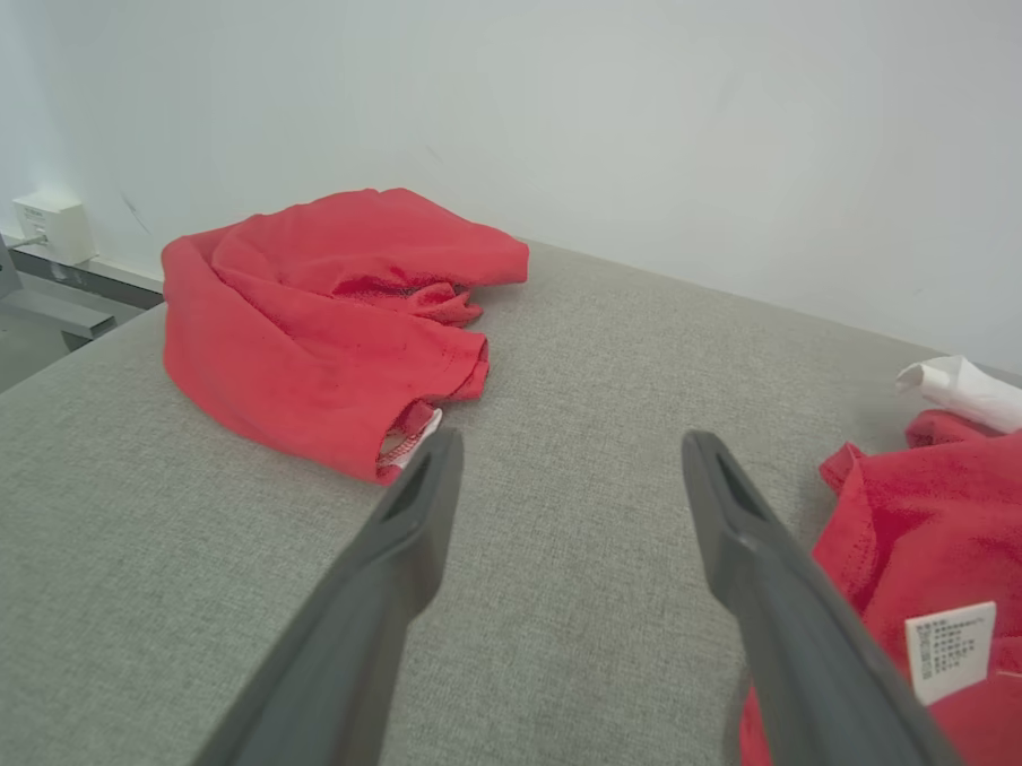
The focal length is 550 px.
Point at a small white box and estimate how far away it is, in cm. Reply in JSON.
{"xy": [51, 212], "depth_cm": 75.2}
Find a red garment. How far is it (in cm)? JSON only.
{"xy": [318, 342], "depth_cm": 26.3}
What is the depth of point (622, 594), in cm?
20.0
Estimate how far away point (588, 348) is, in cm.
32.0
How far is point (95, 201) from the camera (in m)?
0.767
